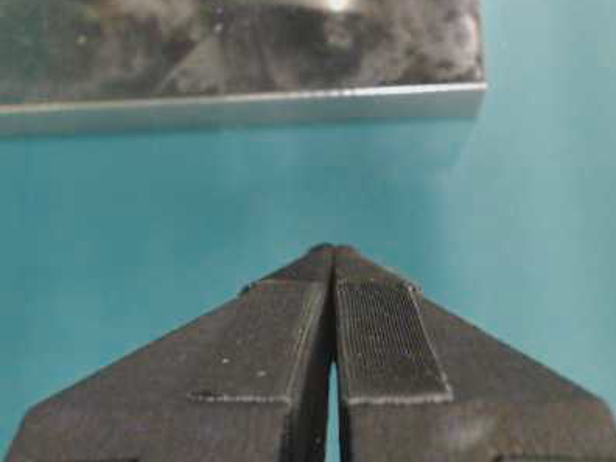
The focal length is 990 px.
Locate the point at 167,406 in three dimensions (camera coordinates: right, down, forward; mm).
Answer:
(-13, 16, 89)

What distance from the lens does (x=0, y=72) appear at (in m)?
0.281

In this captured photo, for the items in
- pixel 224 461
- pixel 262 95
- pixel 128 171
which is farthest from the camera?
pixel 128 171

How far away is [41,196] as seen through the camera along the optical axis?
0.295m

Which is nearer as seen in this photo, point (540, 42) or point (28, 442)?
point (28, 442)

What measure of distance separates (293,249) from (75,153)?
72 millimetres

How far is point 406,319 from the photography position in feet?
0.383

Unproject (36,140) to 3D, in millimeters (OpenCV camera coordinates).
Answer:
(-81, -27, 299)

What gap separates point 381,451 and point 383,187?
0.208m

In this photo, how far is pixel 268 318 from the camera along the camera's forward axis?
0.117 meters

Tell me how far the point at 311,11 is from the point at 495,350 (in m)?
0.190

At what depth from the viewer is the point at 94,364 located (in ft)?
0.929

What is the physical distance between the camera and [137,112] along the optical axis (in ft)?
0.923

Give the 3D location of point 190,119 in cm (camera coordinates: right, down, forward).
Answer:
(-3.4, -3.2, 28.8)

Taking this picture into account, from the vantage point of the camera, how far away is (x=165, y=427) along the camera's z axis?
8.6cm

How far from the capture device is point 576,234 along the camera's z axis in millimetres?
282

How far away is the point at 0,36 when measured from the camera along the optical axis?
0.928 ft

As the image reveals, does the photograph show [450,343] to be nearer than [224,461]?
No

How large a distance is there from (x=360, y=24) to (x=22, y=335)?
13.0 centimetres

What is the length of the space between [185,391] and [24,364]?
0.670 feet

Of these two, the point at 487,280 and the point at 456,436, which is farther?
the point at 487,280

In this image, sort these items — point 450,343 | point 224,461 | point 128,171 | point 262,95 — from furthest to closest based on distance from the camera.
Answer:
point 128,171 → point 262,95 → point 450,343 → point 224,461
